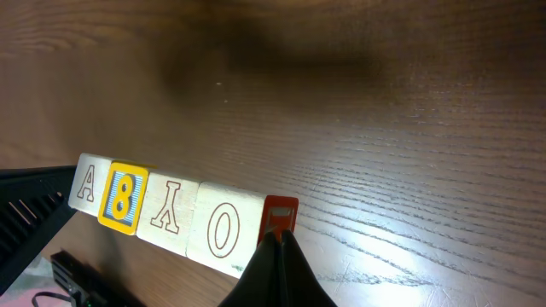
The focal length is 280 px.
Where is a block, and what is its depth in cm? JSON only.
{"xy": [171, 188], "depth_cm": 12.1}
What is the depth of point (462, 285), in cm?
17.0
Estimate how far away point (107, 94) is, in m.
0.36
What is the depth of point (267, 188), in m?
0.24
